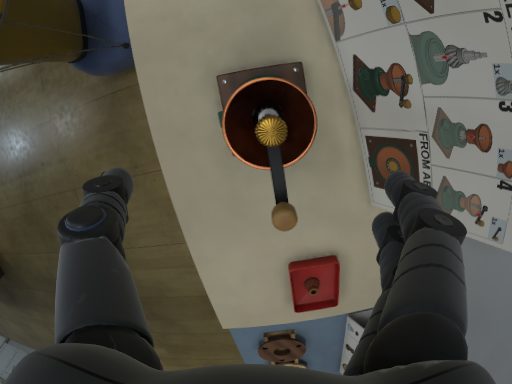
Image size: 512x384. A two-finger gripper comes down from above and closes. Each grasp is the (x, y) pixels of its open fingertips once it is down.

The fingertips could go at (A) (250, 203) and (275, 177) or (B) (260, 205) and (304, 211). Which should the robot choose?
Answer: B

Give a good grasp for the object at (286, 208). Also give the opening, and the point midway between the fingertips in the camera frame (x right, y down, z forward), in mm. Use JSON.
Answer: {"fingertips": [[261, 210], [304, 203]], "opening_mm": 47, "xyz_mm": [29, 16, 276]}

